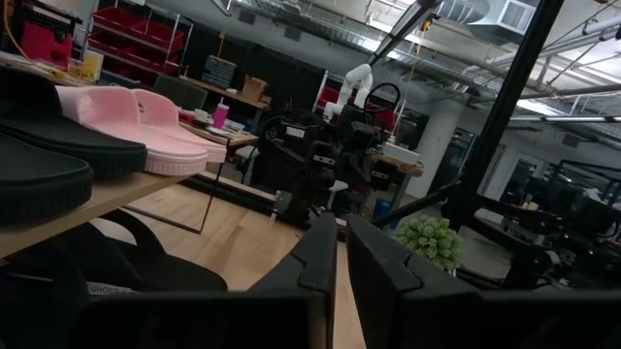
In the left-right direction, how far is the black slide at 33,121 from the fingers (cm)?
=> left by 26.5 cm
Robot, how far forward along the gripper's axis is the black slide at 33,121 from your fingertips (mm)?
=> about 185 mm
